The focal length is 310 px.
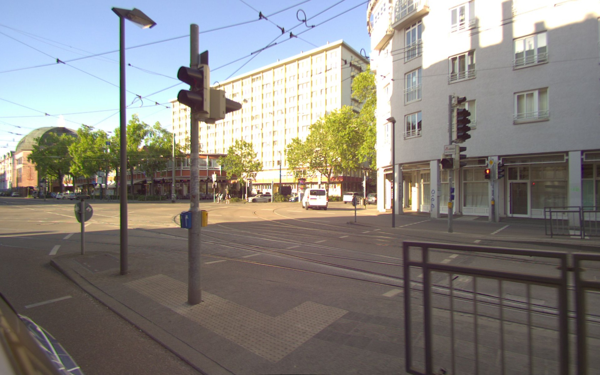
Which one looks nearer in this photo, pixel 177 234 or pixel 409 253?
pixel 409 253

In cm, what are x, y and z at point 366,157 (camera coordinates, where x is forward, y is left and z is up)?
(3666, -834, 328)

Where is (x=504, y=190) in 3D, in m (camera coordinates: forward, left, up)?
(18.69, -12.56, -0.21)

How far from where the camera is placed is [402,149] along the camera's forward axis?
68.8 ft

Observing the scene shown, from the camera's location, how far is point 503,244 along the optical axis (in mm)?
11526

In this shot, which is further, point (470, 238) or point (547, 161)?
point (547, 161)

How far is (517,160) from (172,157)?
4384 cm

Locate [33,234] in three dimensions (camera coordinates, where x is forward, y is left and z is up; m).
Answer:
(13.35, 11.23, -2.01)

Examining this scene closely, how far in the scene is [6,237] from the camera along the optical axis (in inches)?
492

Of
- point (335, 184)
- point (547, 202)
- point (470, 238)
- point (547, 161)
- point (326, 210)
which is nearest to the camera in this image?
point (470, 238)

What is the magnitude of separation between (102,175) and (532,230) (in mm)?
75665

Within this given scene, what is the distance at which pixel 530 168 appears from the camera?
18.0 metres

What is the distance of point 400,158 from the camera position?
2113 cm

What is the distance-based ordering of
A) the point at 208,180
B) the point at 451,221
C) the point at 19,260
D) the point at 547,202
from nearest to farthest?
the point at 19,260 → the point at 547,202 → the point at 451,221 → the point at 208,180

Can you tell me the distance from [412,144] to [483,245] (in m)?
10.4

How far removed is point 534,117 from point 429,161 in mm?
5448

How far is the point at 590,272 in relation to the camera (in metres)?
6.68

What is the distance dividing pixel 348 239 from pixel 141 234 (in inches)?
351

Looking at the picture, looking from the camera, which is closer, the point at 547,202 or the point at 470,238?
the point at 470,238

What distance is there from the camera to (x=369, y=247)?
10.0 metres

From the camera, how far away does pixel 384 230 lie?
55.4ft

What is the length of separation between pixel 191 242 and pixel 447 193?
1783 cm

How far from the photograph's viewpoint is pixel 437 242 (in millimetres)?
12103
